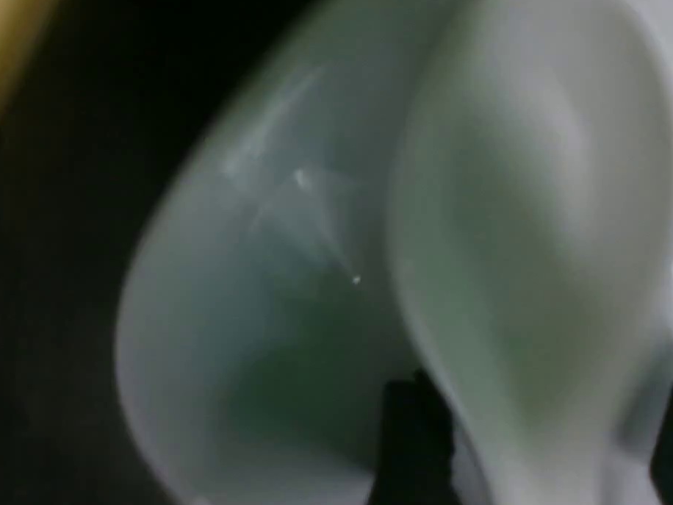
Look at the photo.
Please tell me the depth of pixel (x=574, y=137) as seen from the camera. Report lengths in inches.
about 4.6 inches

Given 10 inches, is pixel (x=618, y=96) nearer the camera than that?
yes

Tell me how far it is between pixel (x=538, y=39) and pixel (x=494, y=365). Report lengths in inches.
about 2.3 inches

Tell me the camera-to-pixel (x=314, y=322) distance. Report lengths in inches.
about 4.8 inches

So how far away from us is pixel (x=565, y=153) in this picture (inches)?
about 4.7 inches

